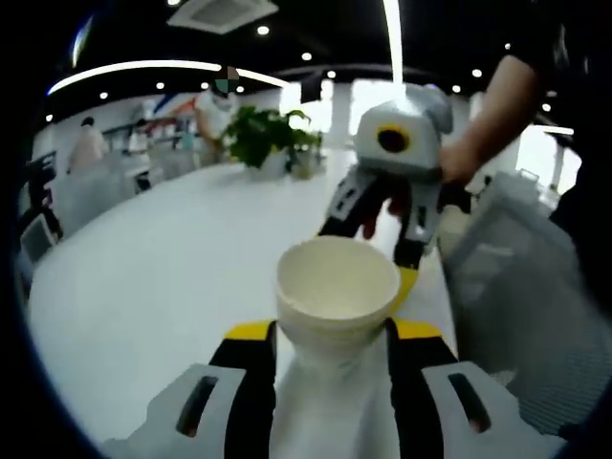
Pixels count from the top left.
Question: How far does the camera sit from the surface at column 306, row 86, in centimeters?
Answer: 182.8 centimeters

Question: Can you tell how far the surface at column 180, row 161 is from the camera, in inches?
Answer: 77.1 inches

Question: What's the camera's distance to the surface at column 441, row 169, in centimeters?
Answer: 16.6 centimeters

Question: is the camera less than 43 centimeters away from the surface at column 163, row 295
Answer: Yes

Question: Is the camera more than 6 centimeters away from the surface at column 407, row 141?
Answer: Yes

